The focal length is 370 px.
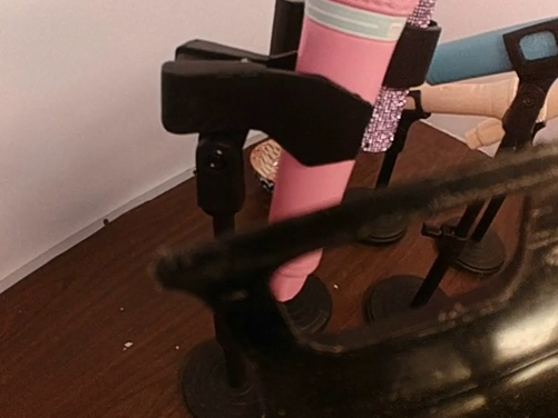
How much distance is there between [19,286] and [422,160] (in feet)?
2.278

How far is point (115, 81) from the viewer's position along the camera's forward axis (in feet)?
1.422

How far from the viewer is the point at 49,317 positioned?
0.378 meters

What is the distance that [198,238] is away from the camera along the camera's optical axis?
19.22 inches

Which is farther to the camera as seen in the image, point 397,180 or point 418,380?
point 397,180

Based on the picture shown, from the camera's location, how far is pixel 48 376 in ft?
1.066

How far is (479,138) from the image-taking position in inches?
16.10

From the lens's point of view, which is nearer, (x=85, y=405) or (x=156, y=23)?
(x=85, y=405)

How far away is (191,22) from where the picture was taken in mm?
471

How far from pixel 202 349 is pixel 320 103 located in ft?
1.010

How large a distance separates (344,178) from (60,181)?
425 millimetres

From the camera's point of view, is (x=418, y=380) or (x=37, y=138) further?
(x=37, y=138)

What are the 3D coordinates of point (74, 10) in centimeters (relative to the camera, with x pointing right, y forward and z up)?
(-23.4, 33.9, 21.8)

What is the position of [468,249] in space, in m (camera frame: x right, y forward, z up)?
(0.268, 0.483, -0.059)

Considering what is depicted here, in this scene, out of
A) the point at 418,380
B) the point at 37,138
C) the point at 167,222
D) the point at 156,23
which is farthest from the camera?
the point at 167,222

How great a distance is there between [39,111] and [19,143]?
0.147 ft

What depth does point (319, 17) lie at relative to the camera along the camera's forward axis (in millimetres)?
110

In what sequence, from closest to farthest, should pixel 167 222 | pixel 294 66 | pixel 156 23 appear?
pixel 294 66 → pixel 156 23 → pixel 167 222

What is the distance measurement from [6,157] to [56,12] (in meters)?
0.173

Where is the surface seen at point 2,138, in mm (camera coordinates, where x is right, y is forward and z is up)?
(-319, 348, 79)

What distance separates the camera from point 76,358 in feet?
1.136

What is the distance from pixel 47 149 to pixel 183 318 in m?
0.265

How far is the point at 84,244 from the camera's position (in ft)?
1.526
